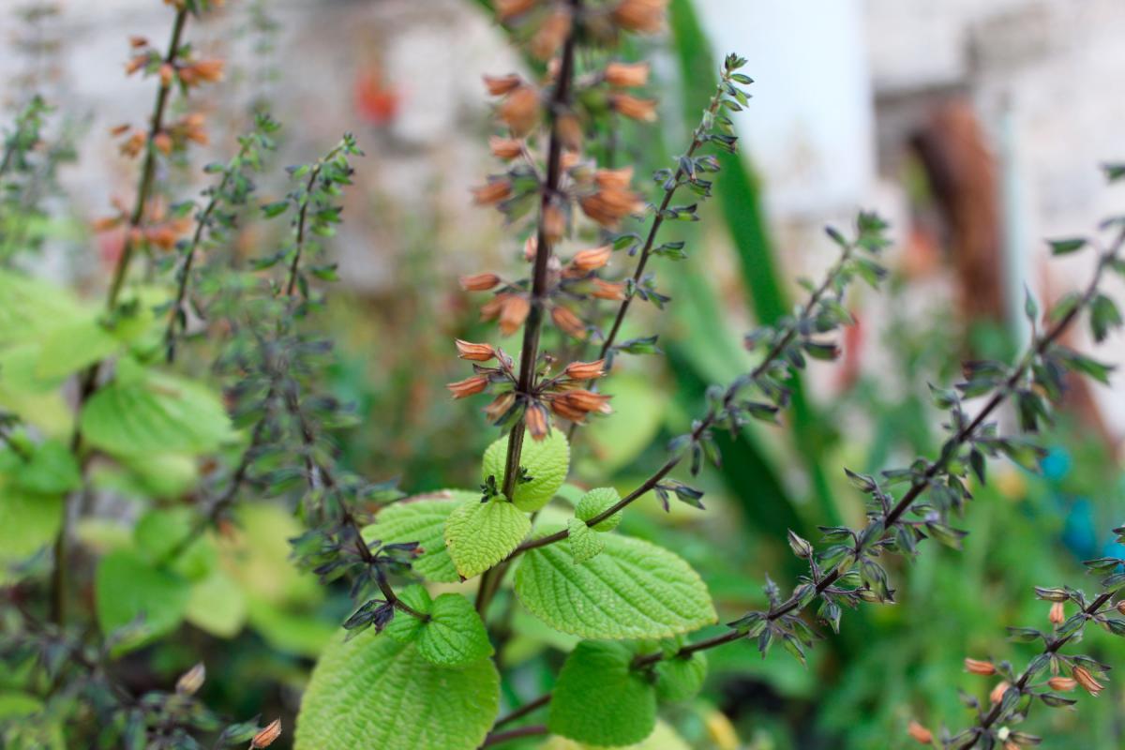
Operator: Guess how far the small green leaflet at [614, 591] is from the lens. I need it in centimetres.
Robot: 44.9
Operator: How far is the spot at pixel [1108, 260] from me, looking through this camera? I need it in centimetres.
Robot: 38.6
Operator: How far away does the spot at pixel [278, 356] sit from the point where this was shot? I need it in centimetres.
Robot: 41.2
